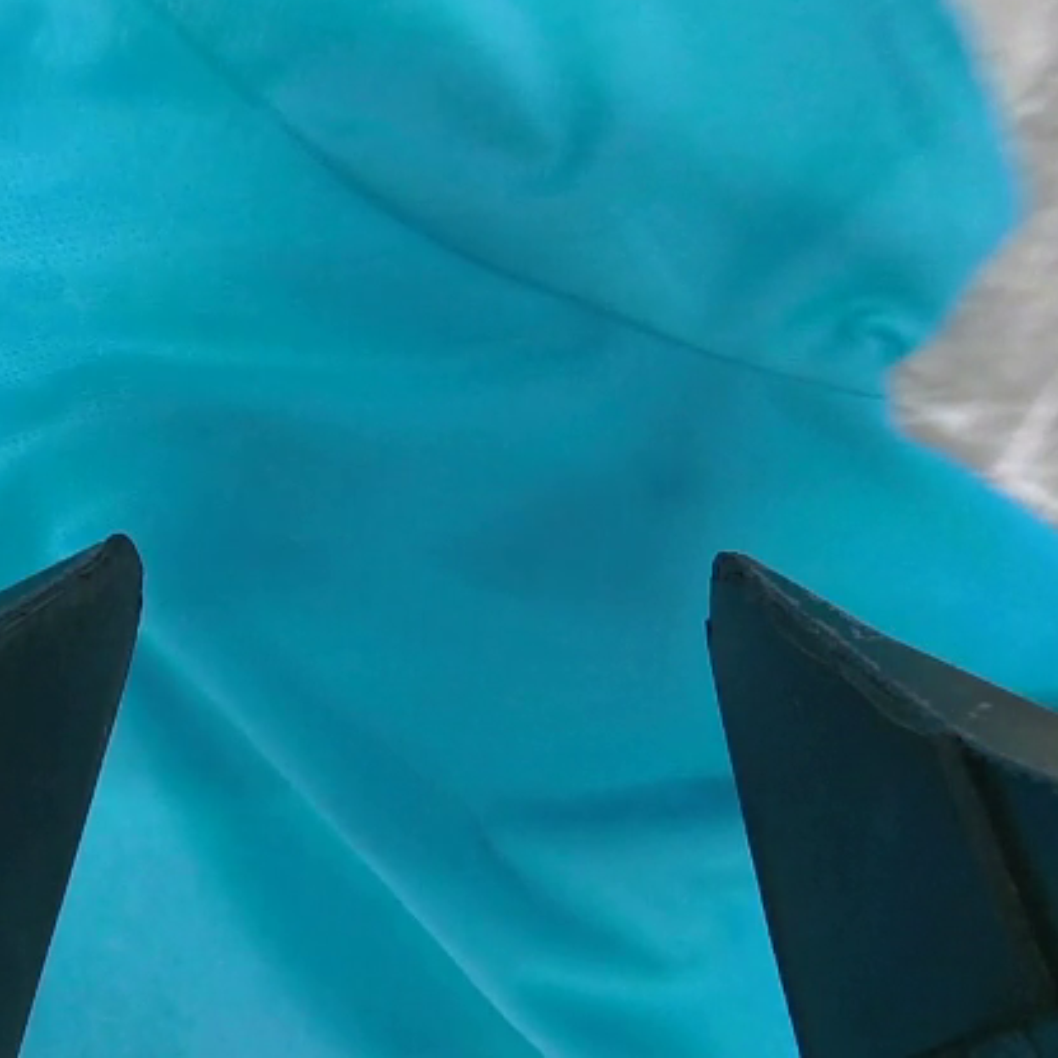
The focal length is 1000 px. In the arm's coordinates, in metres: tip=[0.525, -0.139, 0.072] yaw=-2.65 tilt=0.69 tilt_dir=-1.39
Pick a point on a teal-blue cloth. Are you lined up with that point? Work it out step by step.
Teal-blue cloth: pixel (438, 232)
Where the gripper would land if lowered vertically: (365, 483)
Error right in the image ~ 0.014 m
Error up in the image ~ 0.049 m
Image right, in the arm's axes = (cos(yaw), sin(yaw)) = (cos(-2.65), sin(-2.65)) = (-0.882, -0.472)
Image up, in the arm's axes = (-sin(yaw), cos(yaw)) = (0.472, -0.882)
Move = error right * image right + error up * image up = 0.014 * (-0.882, -0.472) + 0.049 * (0.472, -0.882) = (0.011, -0.050) m
Goal = tip + move = (0.525, -0.139) + (0.011, -0.050) = (0.536, -0.189) m
Distance to move = sqrt(0.011**2 + (-0.050)**2) = 0.051 m
Lined up (within 0.02 m)? 0.051 >= 0.02, so no
